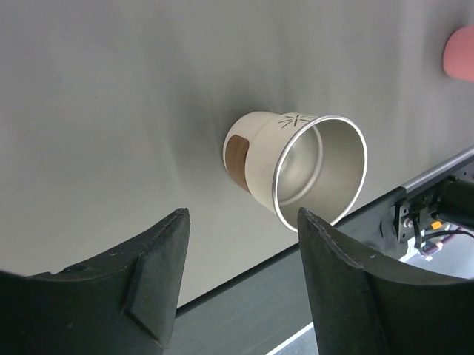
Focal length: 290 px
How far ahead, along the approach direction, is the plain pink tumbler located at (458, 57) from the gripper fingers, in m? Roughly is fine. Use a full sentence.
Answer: Measured along the approach axis, the fingertips are short of the plain pink tumbler located at (458, 57) by 0.23 m.
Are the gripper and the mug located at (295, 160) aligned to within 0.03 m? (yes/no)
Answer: no
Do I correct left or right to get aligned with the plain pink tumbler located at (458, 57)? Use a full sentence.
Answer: To grasp the plain pink tumbler located at (458, 57), the jaws have to slide right.
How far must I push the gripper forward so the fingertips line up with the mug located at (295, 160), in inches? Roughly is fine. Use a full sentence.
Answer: The remaining forward travel before the fingers are even with the mug located at (295, 160) is 3 in.
